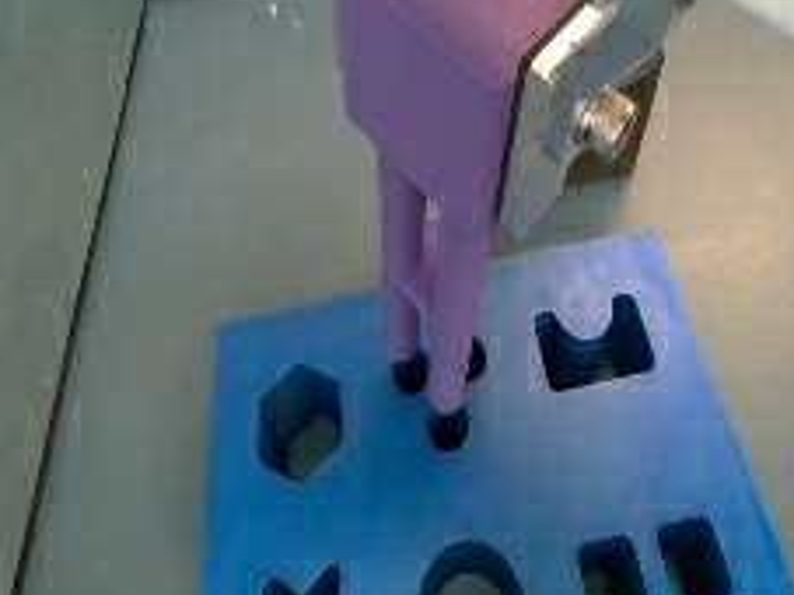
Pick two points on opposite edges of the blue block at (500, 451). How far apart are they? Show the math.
Real size ≈ 22.8 cm
Edge pixels: (215, 451), (739, 451)
Size in the image = 739 - 215 = 524 px
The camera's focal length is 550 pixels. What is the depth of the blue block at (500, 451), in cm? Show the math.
Depth = focal length · real size / size in the image = 550 · 22.8 / 524 = 23.9 cm
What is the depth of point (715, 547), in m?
0.216
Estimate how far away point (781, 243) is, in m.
0.328
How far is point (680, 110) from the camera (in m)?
0.383
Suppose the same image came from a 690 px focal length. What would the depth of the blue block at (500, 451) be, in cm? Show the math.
Depth = focal length · real size / size in the image = 690 · 22.8 / 524 = 30.0 cm
